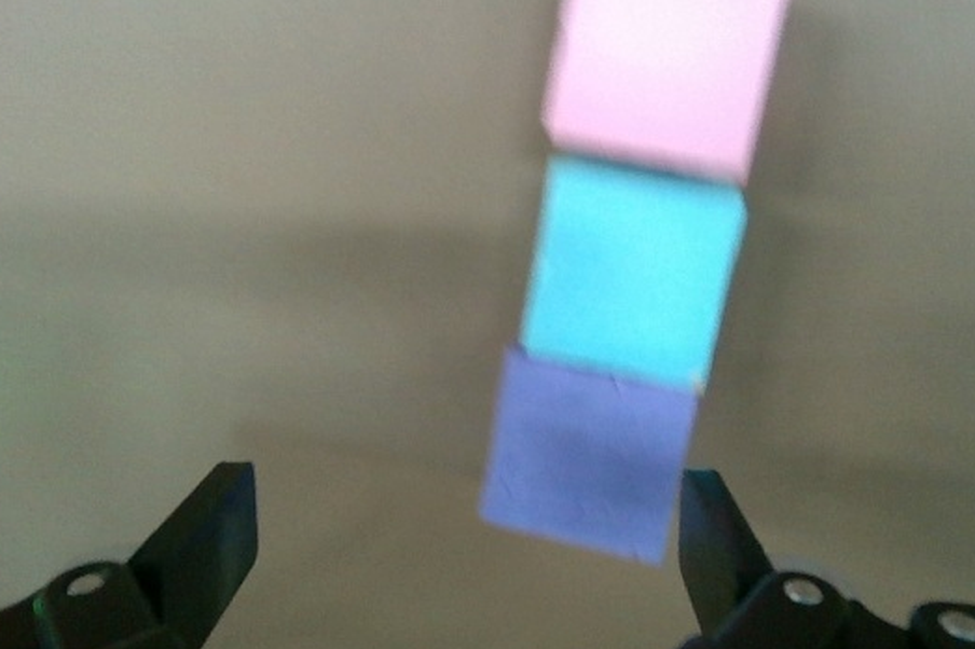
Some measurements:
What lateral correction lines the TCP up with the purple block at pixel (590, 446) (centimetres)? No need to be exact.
3 centimetres right
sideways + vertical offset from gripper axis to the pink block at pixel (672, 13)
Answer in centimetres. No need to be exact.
5 centimetres right, 12 centimetres up
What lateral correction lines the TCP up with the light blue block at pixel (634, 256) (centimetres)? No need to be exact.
5 centimetres right
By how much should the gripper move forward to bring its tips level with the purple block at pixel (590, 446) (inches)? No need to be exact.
3 inches
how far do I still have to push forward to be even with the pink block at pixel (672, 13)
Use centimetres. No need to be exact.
4 centimetres
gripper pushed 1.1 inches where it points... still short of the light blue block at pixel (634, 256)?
yes
